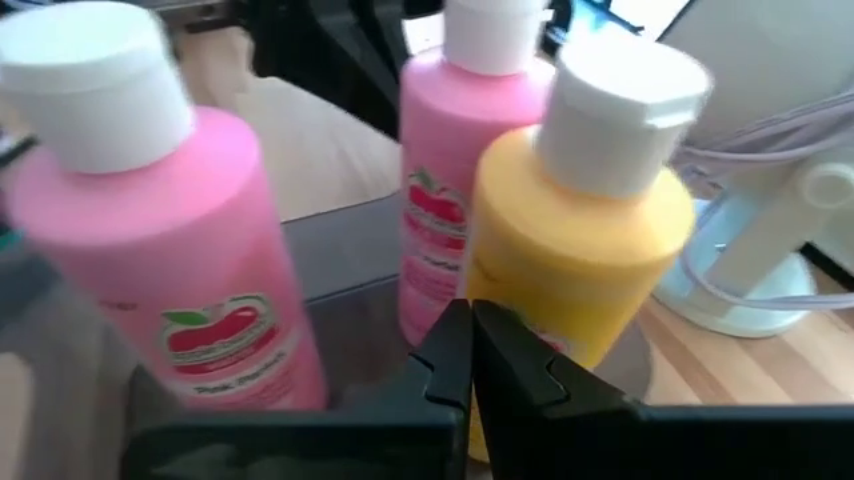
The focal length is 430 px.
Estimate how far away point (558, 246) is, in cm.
8.0
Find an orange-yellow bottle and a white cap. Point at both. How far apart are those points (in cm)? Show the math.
Orange-yellow bottle: pixel (582, 220), depth ≈ 8.2 cm
White cap: pixel (633, 87), depth ≈ 6.9 cm
Gap across the image ≈ 2.1 cm
Depth gap = 8.2 - 6.9 = 1.3 cm
Straight-line distance = √(gap across the image² + depth gap²) = √(2.1² + 1.3²) = 2.5 cm
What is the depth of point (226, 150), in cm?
9.7
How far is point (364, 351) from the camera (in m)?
0.22
